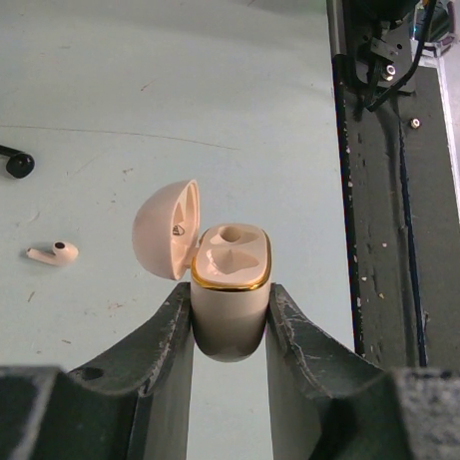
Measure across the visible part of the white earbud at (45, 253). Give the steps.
Physical size ~ 3.3 cm
Edges: (26, 253), (78, 253)
Size in the image = 78 - 26 = 52 px
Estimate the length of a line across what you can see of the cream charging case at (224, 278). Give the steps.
Physical size ~ 5.1 cm
Edges: (161, 188), (261, 332)
Size in the image = sqrt((261 - 161)**2 + (332 - 188)**2) = 175 px
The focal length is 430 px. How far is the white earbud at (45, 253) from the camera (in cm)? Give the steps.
Distance from the camera = focal length * physical size / size in the image = 430 * 3.3 / 52 = 27.3 cm
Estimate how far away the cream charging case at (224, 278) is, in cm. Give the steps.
Distance from the camera = focal length * physical size / size in the image = 430 * 5.1 / 175 = 12.5 cm
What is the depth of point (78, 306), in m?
0.287
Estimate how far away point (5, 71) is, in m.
0.304
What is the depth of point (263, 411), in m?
0.313
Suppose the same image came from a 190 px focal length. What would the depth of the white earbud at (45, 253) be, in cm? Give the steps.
Distance from the camera = focal length * physical size / size in the image = 190 * 3.3 / 52 = 12.1 cm
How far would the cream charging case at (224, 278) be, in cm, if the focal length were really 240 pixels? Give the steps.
Distance from the camera = focal length * physical size / size in the image = 240 * 5.1 / 175 = 7.0 cm
